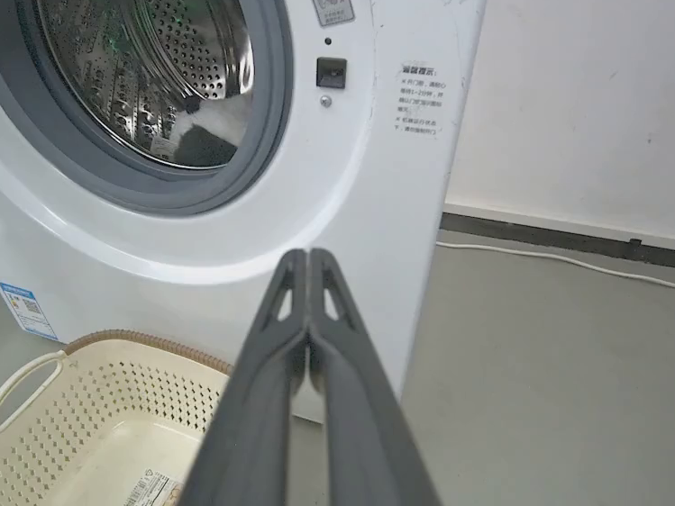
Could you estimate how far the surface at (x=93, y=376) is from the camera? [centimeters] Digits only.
55.0
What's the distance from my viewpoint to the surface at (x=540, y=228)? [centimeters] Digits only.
92.7
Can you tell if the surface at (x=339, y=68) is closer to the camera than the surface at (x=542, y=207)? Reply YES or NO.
YES
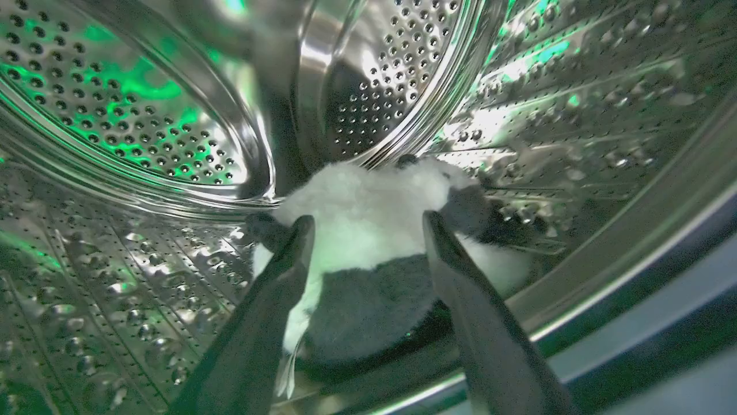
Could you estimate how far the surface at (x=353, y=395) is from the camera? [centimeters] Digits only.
14.1
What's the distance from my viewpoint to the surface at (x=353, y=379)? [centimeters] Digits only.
14.9
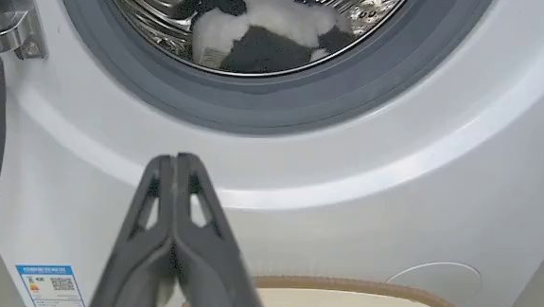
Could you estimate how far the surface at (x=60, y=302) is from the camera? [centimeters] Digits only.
55.8
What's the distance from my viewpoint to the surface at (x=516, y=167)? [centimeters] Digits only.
47.1
